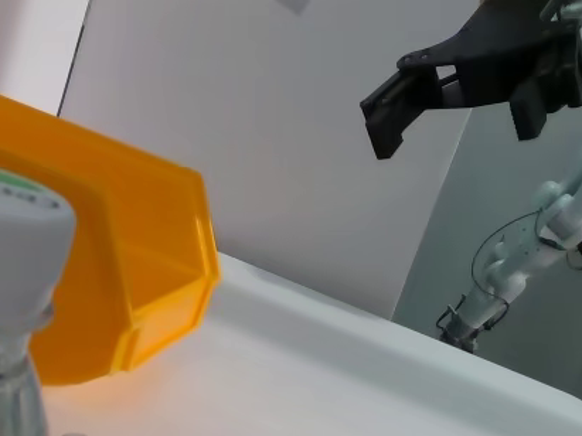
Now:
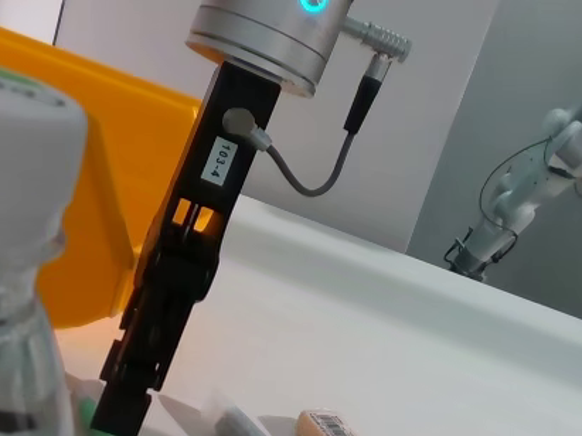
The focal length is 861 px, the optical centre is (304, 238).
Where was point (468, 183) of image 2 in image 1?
[461, 250]
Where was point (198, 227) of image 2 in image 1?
moved
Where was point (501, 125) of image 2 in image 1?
[495, 195]
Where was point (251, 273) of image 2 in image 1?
[237, 335]
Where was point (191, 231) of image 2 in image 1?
moved
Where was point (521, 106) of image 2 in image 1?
[515, 178]
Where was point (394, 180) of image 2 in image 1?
[381, 248]
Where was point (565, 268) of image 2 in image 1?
[557, 338]
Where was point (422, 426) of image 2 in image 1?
out of view
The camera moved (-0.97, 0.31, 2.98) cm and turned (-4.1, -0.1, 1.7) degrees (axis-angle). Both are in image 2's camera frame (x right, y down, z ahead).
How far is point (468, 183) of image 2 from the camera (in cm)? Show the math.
In image 1: (461, 250)
Lens distortion: small
Corrected for the turn = (461, 250) rotated by (4.1, 0.1, -1.7) degrees = (462, 184)
Parallax in x = 462 − 468 = -6 px, too small to triangulate
Depth by eye ≈ 235.6 cm
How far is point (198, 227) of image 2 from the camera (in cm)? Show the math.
In image 1: it moved, so can't triangulate
Depth by eye ≈ 33.6 cm
